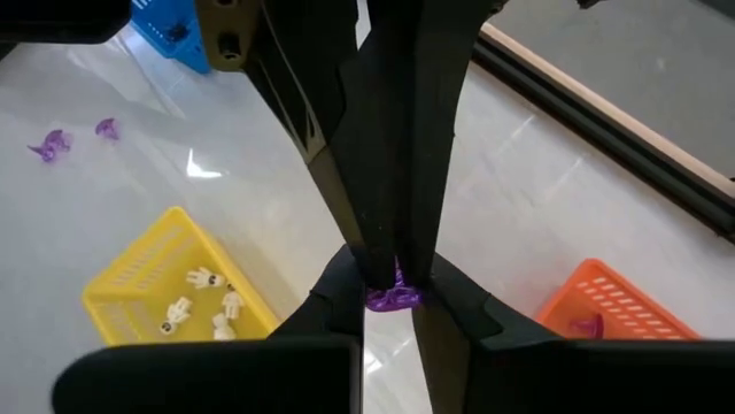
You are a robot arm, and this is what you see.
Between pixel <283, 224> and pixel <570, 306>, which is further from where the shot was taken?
pixel <283, 224>

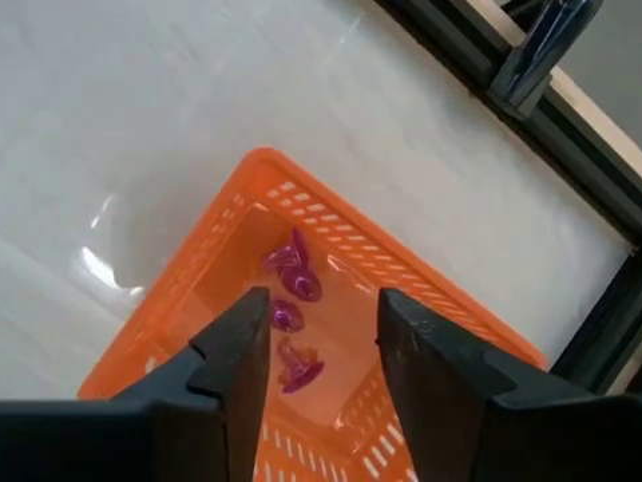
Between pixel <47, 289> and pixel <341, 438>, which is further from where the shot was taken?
pixel <341, 438>

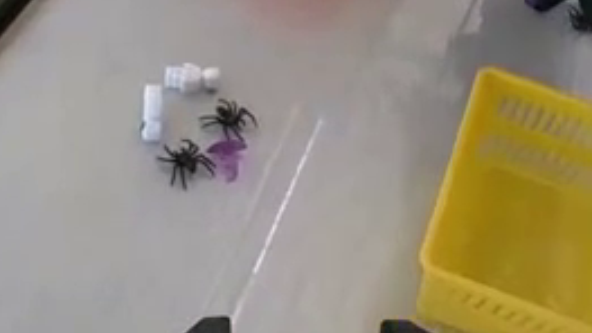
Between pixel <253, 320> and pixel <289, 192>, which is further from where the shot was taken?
pixel <289, 192>

